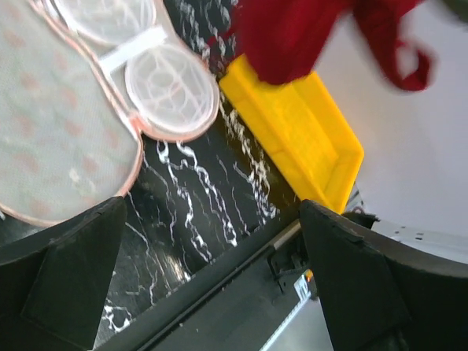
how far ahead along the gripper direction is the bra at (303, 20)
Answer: About 151 millimetres
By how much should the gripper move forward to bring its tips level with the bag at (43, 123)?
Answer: About 192 millimetres
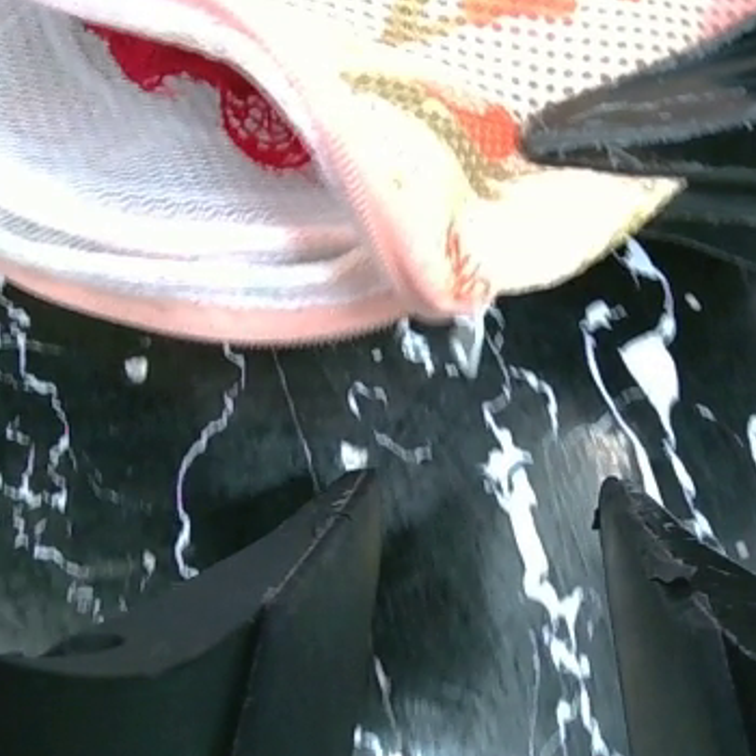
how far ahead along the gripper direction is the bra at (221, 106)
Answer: About 45 millimetres
